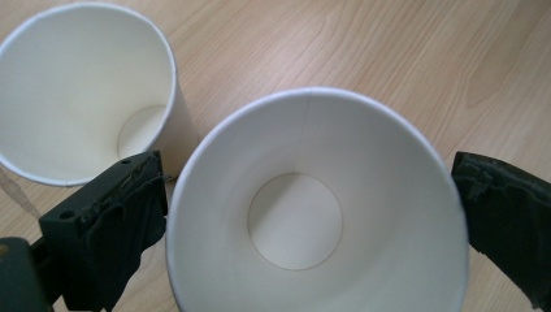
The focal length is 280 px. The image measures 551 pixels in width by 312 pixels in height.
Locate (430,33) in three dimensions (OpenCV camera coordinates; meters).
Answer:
(0.125, -0.099, 0.226)

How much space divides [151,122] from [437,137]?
208 mm

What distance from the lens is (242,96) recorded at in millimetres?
206

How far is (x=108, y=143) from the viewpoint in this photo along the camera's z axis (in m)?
0.183

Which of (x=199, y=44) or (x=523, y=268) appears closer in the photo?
(x=523, y=268)

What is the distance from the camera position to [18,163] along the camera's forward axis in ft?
0.340

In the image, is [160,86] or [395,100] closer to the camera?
[160,86]

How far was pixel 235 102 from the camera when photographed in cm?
20.5

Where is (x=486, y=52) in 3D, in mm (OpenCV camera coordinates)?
(170, -83, 225)

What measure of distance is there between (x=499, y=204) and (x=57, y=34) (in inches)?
6.57

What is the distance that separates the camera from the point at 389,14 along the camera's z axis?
22.8 cm

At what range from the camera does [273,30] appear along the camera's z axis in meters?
0.219

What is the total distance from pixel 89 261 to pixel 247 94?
0.539 ft

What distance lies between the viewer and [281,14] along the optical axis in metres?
0.222

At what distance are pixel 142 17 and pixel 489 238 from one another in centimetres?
13.9

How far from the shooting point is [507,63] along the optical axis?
0.224 meters

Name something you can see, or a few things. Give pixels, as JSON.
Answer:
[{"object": "cup", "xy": [312, 209]}]

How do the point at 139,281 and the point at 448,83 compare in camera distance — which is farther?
the point at 448,83
